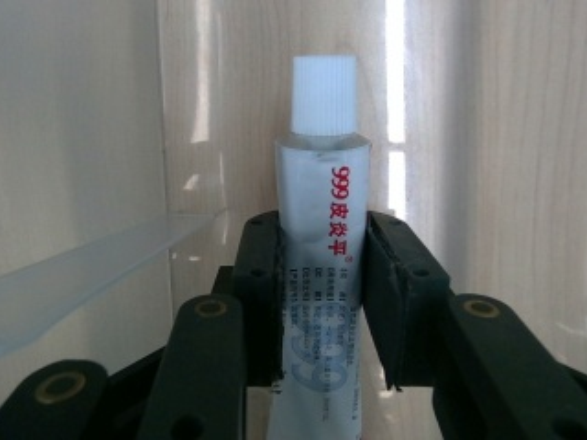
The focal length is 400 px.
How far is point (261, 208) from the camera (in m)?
0.127
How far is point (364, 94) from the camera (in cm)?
12.1
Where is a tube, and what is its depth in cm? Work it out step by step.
Pixel: (318, 248)
Opposite edges: (286, 246), (363, 249)
Span in pixels = sqrt((363 - 286)^2 + (249 - 246)^2) = 77 px
Physical span: about 1.7 cm
Distance = focal length * physical span / span in pixels = 400 * 1.7 / 77 = 8.8 cm
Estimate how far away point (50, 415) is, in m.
0.052
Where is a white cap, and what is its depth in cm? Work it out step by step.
Pixel: (323, 94)
Opposite edges: (324, 55), (324, 134)
Span in pixels = 134 - 55 = 79 px
Physical span: about 1.6 cm
Distance = focal length * physical span / span in pixels = 400 * 1.6 / 79 = 8.1 cm
